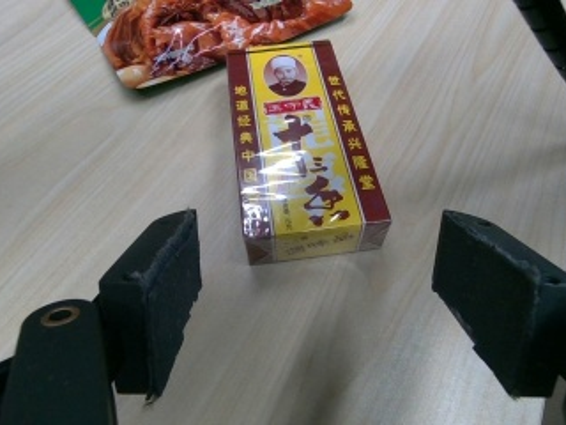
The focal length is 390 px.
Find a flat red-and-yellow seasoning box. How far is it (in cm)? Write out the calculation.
Pixel: (305, 149)
Endpoints: (236, 159), (365, 142)
Apparent size = sqrt((365 - 236)^2 + (159 - 142)^2) = 130 px
True size ≈ 5.8 cm
Distance from the camera = focal length * true size / apparent size = 390 * 5.8 / 130 = 17.4 cm
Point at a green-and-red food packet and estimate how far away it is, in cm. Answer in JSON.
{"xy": [202, 29], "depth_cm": 24.2}
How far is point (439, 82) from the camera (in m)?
0.228
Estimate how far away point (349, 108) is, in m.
0.183
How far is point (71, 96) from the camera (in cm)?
22.5
